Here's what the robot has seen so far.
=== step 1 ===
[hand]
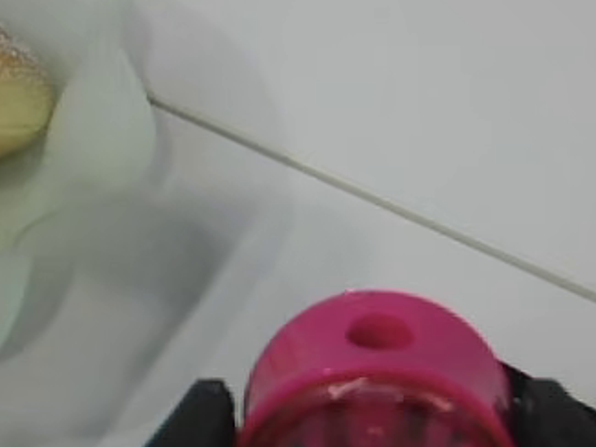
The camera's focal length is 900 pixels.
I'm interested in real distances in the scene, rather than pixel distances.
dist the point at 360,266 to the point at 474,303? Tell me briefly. Around 4.0 centimetres.
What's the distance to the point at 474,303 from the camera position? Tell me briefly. About 29.4 centimetres.
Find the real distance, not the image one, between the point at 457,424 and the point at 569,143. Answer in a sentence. I get 25.3 centimetres.
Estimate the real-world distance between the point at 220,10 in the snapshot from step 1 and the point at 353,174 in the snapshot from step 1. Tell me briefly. Just about 9.9 centimetres.
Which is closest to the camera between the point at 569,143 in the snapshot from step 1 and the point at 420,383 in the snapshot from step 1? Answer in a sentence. The point at 420,383 in the snapshot from step 1 is nearer.
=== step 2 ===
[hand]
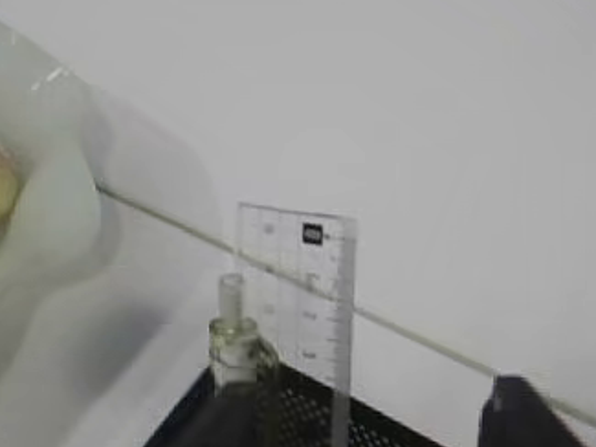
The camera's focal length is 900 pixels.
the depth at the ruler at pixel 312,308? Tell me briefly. Roughly 20.3 centimetres.
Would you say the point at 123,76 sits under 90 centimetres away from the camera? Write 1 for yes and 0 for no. 1
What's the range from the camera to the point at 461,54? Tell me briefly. Maybe 48.1 centimetres.
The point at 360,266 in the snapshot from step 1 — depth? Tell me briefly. Roughly 30.1 centimetres.
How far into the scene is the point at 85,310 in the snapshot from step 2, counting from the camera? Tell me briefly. Around 35.2 centimetres.
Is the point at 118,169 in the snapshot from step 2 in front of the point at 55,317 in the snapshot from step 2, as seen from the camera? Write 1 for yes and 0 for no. 0
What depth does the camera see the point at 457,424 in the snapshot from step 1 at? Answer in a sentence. Its depth is about 10.4 centimetres.
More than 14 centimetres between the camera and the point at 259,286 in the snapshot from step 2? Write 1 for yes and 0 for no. 1
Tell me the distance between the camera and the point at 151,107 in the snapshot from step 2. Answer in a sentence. I'd estimate 43.4 centimetres.
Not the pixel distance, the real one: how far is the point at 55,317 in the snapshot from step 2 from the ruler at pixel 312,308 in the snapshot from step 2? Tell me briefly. Around 17.5 centimetres, point to point.
